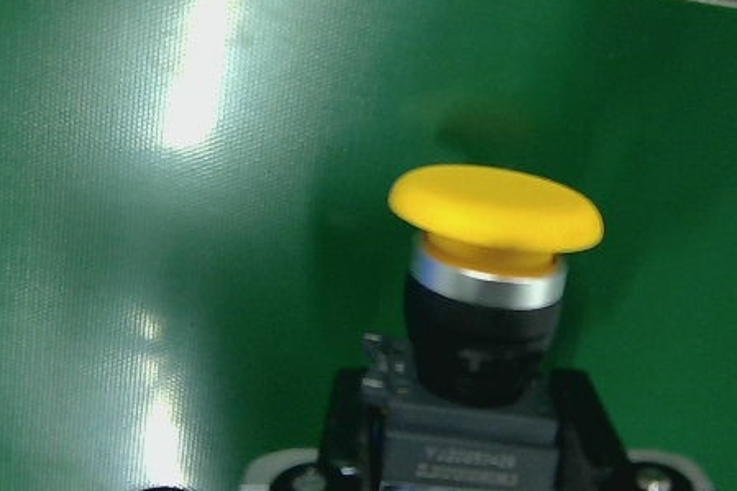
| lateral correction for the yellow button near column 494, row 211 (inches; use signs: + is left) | -0.1 |
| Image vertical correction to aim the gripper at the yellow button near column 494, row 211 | up |
